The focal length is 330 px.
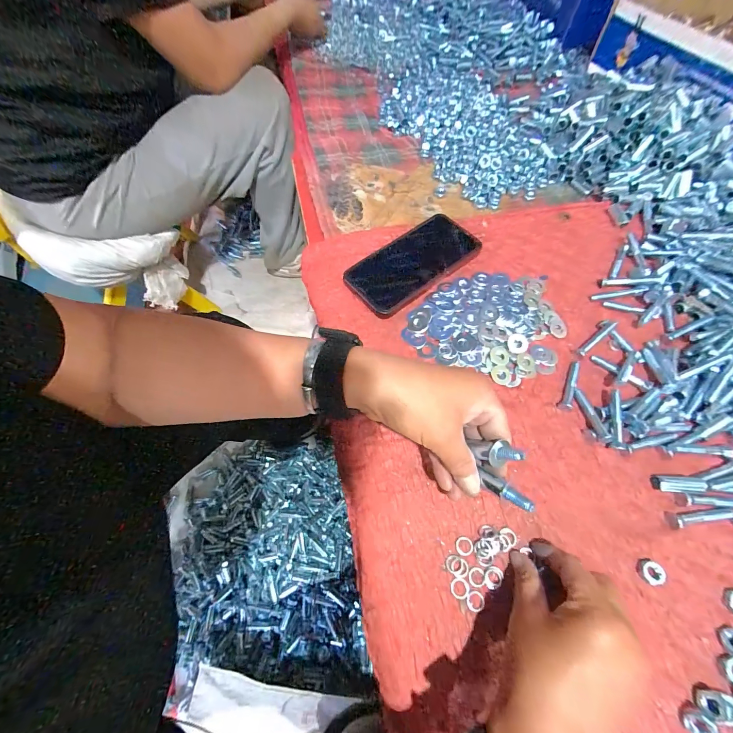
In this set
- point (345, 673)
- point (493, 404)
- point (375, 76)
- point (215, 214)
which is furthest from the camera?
point (215, 214)

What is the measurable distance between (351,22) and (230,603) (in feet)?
3.894

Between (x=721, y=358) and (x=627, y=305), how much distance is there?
0.097 metres

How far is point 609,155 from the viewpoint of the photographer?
1.551 feet

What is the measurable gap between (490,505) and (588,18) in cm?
95.7

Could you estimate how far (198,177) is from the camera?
60.9 centimetres

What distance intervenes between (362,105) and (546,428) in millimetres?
627

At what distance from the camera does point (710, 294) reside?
37.0 cm

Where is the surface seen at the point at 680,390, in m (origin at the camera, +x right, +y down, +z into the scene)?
(0.309, 0.024, 0.326)

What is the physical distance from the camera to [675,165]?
449 mm

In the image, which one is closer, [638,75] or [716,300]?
[716,300]

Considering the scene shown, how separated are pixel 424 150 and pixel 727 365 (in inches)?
18.29

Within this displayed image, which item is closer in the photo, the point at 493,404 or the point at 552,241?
the point at 493,404

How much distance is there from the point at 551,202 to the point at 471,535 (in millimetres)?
449

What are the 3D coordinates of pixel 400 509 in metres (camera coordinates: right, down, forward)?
(0.030, 0.125, 0.290)

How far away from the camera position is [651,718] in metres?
0.233

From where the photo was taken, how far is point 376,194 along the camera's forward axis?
46.7cm

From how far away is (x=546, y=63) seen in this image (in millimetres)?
680

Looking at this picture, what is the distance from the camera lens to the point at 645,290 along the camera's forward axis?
382 millimetres

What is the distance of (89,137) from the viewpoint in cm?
51.6

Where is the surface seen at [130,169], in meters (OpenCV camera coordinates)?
(-0.407, -0.339, 0.571)

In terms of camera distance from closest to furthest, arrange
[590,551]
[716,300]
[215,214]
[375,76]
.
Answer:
1. [590,551]
2. [716,300]
3. [375,76]
4. [215,214]

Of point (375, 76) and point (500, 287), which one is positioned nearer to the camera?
point (500, 287)
